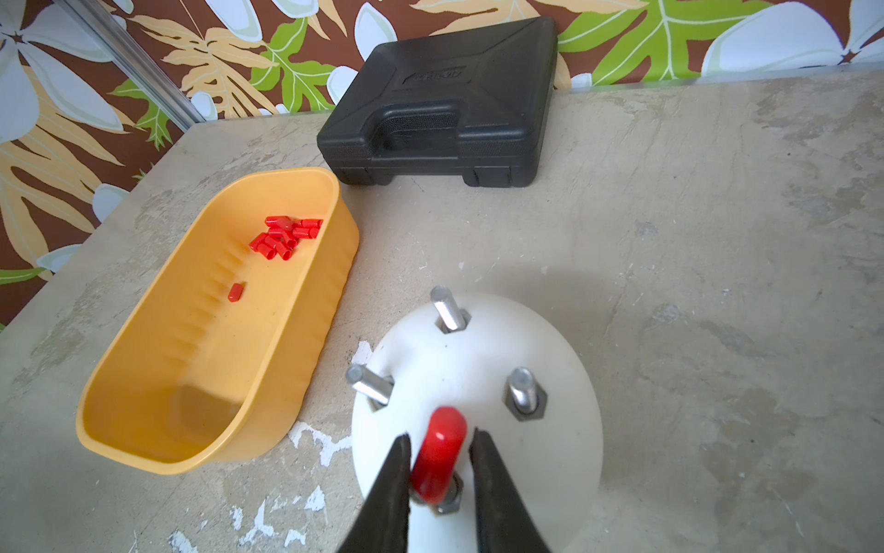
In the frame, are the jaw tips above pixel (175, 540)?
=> Yes.
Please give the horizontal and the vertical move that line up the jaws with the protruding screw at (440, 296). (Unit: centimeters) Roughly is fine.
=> The move is 0 centimetres to the left and 3 centimetres up.
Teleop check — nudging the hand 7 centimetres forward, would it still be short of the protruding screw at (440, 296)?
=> No.
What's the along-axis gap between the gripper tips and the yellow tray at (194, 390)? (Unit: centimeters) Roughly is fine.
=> 15 centimetres forward.
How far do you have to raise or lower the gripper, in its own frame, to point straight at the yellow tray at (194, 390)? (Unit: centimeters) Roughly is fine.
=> The TCP, moving up or down in the gripper's own frame to center on the yellow tray at (194, 390), needs to go 13 centimetres down.
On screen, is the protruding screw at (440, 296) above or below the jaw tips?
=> In the picture, the protruding screw at (440, 296) is above the jaw tips.
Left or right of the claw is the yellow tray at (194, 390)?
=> For the yellow tray at (194, 390), it's left.
